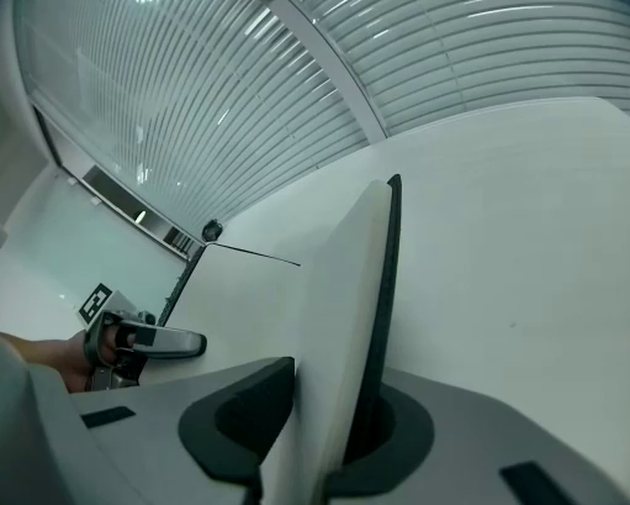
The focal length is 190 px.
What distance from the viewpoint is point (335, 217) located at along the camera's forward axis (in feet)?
0.84

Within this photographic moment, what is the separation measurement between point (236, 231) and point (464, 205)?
53.7cm

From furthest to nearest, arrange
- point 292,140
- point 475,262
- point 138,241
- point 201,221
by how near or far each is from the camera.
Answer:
point 138,241, point 201,221, point 292,140, point 475,262

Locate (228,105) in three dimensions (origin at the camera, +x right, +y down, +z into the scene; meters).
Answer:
(-0.201, -0.354, 0.356)

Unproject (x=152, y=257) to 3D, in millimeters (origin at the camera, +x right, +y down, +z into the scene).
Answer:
(-1686, 33, 1547)

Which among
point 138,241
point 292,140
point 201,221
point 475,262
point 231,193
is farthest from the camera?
point 138,241

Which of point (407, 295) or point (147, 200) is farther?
point (147, 200)

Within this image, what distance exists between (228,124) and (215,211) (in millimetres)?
415

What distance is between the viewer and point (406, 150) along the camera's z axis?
24.9 cm

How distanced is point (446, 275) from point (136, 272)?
2.29m

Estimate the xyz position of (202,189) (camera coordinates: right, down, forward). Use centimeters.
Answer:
(-43.0, -24.8, 63.4)

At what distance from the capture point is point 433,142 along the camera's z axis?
0.22 m

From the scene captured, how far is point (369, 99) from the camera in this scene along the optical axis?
10.58 inches

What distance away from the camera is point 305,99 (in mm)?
317

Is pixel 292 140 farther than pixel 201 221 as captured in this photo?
No

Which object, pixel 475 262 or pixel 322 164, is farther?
pixel 322 164

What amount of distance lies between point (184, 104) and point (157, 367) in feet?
1.97

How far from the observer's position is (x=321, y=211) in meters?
0.29

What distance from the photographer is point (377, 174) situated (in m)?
0.26

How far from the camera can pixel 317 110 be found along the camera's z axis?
0.33 m

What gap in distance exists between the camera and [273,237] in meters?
0.34

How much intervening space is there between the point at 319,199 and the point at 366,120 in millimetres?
170

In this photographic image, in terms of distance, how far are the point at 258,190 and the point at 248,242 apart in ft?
0.77
